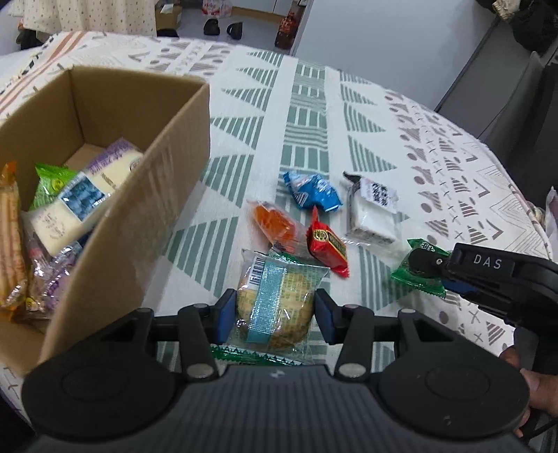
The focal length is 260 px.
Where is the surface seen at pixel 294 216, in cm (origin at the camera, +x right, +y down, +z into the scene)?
(1.7, -1.4, 23.5)

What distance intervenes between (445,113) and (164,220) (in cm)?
163.7

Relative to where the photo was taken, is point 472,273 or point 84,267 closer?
point 84,267

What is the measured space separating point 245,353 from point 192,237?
0.108m

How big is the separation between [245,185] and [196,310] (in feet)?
0.540

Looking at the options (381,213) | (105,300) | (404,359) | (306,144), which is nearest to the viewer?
(404,359)

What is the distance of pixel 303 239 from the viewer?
20.8cm

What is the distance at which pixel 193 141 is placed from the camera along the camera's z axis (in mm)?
167

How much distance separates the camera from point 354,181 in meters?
0.249

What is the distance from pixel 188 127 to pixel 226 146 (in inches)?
4.54

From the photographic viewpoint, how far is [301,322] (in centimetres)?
12.8

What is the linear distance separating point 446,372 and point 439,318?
0.208 metres

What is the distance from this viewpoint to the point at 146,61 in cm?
34.7

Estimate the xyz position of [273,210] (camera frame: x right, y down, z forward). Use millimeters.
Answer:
(-2, -18, 223)

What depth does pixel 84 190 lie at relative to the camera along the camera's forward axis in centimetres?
14.9

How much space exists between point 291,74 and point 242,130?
199 mm

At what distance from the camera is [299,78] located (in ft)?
1.272

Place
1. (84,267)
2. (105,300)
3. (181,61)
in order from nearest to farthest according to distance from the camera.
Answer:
1. (84,267)
2. (105,300)
3. (181,61)

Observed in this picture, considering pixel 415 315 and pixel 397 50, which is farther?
pixel 397 50

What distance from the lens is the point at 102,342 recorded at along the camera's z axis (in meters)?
0.062

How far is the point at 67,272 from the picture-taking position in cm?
12.4

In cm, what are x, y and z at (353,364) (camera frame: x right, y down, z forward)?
(2.1, 3.6, 6.1)
